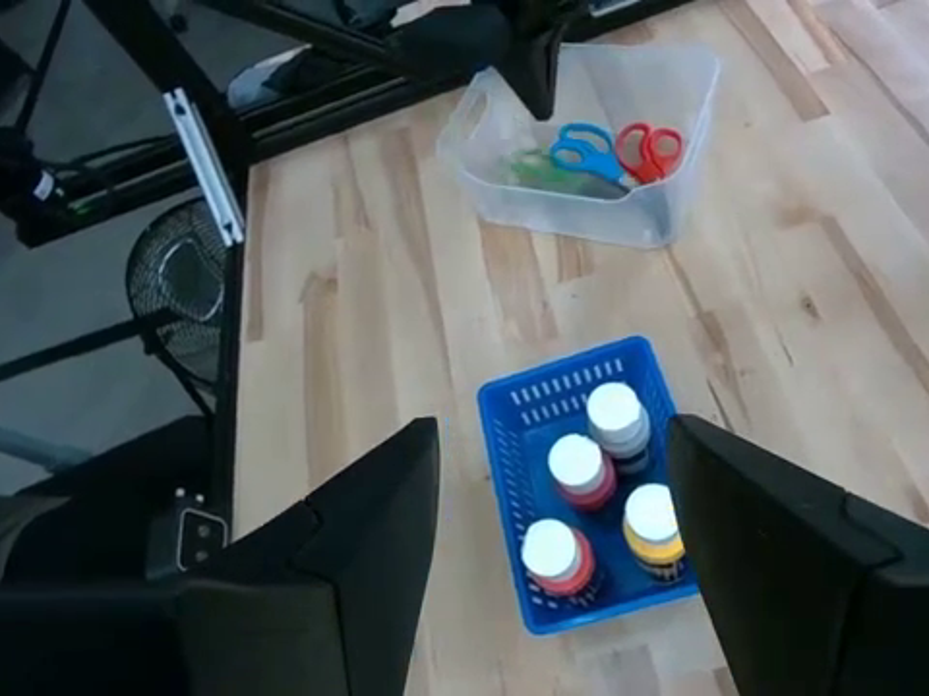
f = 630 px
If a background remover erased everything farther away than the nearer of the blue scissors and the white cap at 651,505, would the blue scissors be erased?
yes
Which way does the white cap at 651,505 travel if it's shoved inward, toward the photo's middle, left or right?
left
